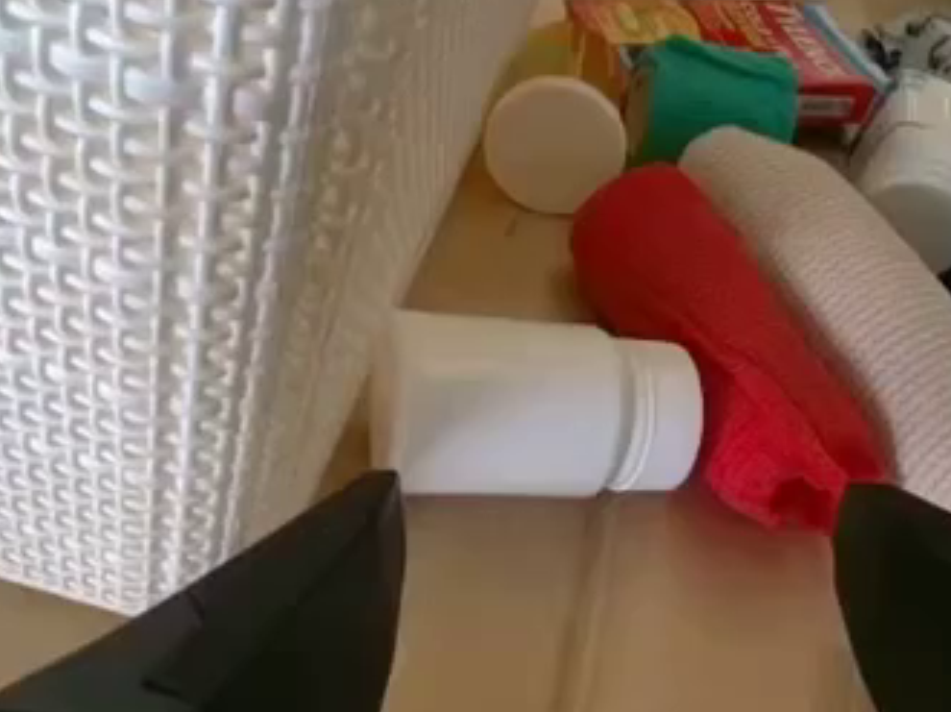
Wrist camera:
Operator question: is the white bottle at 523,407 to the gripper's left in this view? Yes.
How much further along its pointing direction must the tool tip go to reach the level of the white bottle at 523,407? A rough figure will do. 3 in.
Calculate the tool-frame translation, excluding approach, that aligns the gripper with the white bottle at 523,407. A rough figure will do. Left: 1 in and down: 1 in.
